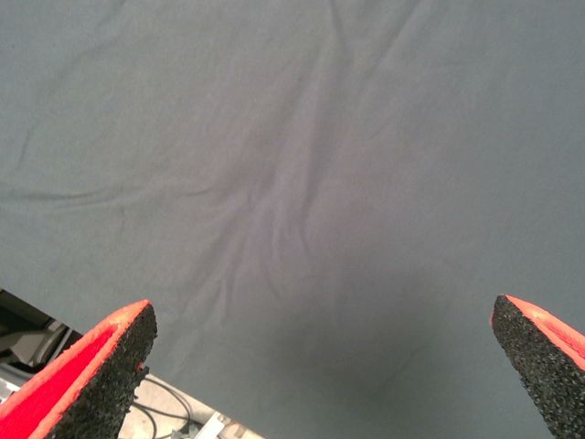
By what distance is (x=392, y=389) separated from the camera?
0.857 feet

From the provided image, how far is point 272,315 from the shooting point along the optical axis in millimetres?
252

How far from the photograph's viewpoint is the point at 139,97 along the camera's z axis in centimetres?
22.8

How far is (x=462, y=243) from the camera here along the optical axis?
25.1cm

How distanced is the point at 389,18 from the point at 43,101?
23.2 cm

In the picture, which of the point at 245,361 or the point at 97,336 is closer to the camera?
the point at 97,336

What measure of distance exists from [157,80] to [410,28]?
17.0cm

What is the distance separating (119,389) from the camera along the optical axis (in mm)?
77

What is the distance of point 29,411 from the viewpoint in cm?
6.0

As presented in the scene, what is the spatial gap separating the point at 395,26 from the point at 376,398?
262 millimetres

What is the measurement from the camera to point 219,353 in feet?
0.83

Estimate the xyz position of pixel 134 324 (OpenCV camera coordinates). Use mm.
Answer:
(-38, 24, 84)

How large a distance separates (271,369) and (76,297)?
147mm

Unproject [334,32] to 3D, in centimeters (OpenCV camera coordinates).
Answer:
(2.6, -12.7, 22.9)

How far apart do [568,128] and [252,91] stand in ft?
0.72

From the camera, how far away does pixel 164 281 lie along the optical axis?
245 mm

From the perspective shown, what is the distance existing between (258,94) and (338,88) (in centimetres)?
5.4

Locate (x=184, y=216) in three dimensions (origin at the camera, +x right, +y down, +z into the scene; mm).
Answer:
(-75, -7, 240)

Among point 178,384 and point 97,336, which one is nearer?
point 97,336

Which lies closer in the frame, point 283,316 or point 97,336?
point 97,336

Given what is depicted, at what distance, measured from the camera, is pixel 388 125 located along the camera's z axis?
239 mm
